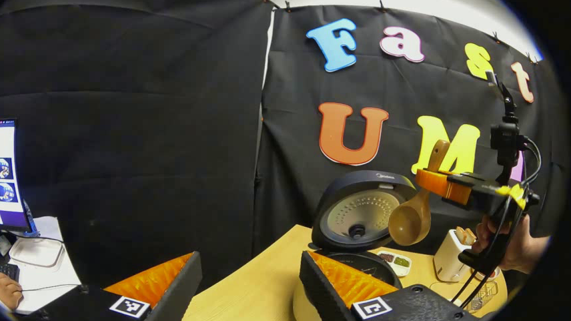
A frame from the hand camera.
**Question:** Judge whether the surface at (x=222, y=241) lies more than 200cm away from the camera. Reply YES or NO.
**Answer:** NO

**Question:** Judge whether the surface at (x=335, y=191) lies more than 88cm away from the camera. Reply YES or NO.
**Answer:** NO

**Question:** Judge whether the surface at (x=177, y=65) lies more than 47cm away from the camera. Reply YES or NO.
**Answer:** YES

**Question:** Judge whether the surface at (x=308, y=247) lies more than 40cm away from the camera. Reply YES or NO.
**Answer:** YES

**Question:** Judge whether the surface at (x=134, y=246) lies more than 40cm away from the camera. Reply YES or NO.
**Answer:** YES

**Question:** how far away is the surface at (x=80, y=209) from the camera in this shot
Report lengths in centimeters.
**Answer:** It's roughly 41.5cm from the lens.

